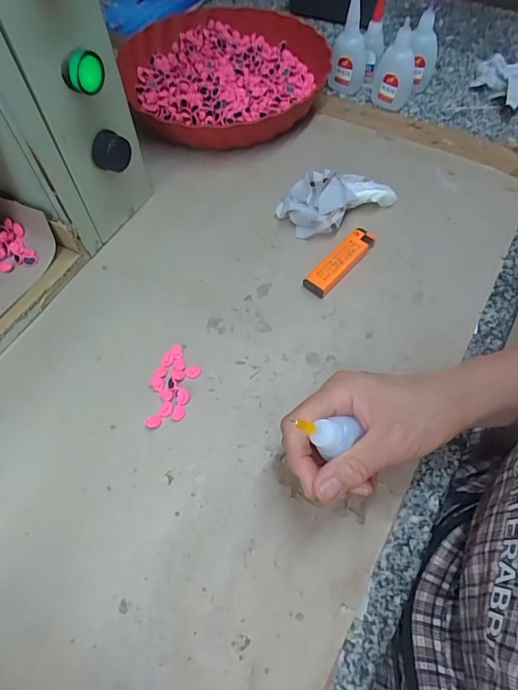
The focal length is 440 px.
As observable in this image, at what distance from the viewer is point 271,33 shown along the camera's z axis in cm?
58.5

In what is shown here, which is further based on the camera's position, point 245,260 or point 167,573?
point 245,260

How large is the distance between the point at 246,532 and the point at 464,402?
0.536 ft

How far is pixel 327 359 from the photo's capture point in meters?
0.358

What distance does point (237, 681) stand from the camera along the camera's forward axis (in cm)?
24.8

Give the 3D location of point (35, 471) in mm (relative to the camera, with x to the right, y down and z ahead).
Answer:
(-163, 92, 315)

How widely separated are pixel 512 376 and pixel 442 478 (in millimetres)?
88

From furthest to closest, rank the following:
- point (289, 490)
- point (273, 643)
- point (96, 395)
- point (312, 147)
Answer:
point (312, 147) > point (96, 395) > point (289, 490) > point (273, 643)

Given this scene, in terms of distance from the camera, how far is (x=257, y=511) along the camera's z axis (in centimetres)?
29.7

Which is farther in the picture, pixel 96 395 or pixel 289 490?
pixel 96 395

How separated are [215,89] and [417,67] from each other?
0.250m

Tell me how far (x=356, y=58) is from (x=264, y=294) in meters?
0.346

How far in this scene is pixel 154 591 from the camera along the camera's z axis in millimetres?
271

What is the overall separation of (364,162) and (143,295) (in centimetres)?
28.8

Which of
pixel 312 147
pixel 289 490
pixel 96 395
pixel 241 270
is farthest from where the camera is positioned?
pixel 312 147

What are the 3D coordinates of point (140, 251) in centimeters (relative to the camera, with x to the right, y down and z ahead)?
(-11.4, -8.9, 42.1)

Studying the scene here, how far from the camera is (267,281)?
39.7cm

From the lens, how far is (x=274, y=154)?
0.488 m

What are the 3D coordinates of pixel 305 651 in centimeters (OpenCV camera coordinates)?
(2.8, 18.4, 25.9)

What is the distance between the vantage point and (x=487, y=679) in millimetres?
209

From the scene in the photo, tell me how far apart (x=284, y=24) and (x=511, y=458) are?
58.6 cm

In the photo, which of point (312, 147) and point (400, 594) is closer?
point (400, 594)

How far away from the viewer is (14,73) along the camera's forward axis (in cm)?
28.6
